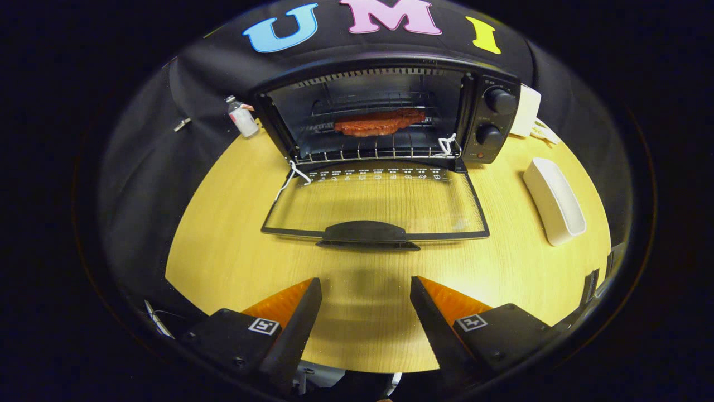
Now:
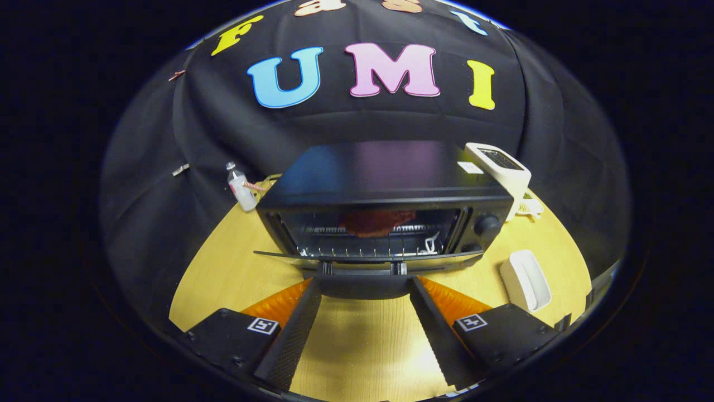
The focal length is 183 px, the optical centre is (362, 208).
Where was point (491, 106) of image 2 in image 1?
[497, 51]
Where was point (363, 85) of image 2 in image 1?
[362, 25]
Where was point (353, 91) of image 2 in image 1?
[352, 30]
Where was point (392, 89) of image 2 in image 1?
[392, 27]
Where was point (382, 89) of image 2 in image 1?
[382, 27]
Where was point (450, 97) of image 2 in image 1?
[454, 38]
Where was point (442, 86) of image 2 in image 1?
[443, 28]
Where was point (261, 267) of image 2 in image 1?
[259, 187]
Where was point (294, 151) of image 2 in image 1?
hidden
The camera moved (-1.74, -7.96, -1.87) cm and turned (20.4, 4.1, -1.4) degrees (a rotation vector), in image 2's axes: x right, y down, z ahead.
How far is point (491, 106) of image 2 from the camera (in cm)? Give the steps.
Same point in image 1: (497, 51)
Lens distortion: too large to triangulate
Depth by eye ≈ 57.2 cm
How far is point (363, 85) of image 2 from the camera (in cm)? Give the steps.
Same point in image 1: (362, 25)
Lens distortion: too large to triangulate
Depth by eye ≈ 56.5 cm
